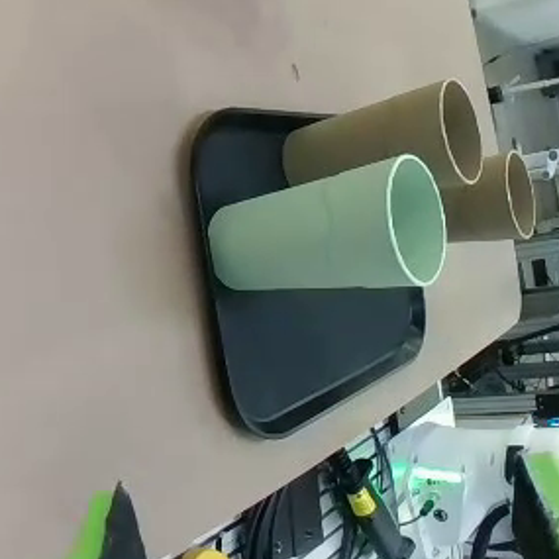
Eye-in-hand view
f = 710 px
From where this photo was taken, how far away is the tray, in mm? Digits only.
599
Confirm or deny: the cup at x=367, y=226 is wider than 30 mm. Yes or no?
Yes.
distance from camera to the cup at x=367, y=226, in mm? Digits only.
433
Measure the cup at x=367, y=226 for me, longest side. (in mm) Digits only.
170
